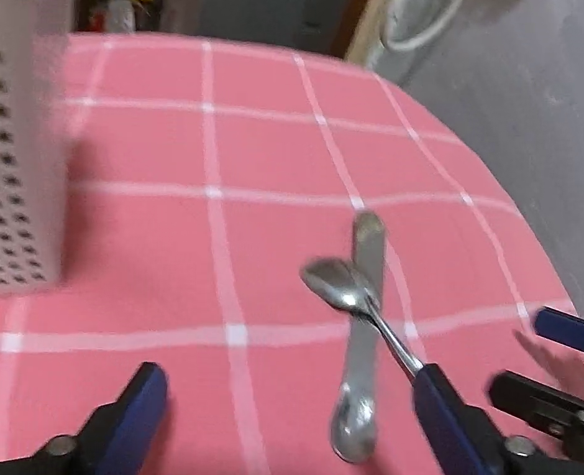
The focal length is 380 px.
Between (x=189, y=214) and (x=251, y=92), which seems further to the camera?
(x=251, y=92)

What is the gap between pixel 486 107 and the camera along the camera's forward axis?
0.717 m

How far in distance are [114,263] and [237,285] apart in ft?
0.212

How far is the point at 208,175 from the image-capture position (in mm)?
249

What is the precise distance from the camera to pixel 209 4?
956mm

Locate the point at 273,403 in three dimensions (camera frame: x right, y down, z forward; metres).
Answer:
(-0.008, 0.070, 0.150)

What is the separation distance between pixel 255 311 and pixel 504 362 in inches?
6.25

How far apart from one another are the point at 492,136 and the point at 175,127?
0.689 metres

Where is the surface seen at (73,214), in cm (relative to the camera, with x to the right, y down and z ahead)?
(-12.4, -1.5, 19.2)

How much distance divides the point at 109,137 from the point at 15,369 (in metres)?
0.178

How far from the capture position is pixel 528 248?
0.298 metres

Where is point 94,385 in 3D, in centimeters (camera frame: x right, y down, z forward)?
(-8.0, 5.8, 13.2)

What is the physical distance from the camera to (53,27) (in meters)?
0.109

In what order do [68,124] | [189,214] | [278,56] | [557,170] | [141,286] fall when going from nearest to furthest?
[141,286] → [189,214] → [68,124] → [278,56] → [557,170]

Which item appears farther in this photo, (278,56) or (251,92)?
(278,56)

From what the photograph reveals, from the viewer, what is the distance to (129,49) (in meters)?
0.331

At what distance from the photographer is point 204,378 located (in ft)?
0.491

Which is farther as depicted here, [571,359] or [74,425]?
[571,359]

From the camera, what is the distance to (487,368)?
19.9 cm

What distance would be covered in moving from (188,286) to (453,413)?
0.451 feet

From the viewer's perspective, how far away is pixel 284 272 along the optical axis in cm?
20.8

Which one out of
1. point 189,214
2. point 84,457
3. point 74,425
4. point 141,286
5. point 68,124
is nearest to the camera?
point 84,457

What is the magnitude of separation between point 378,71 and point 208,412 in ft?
3.135
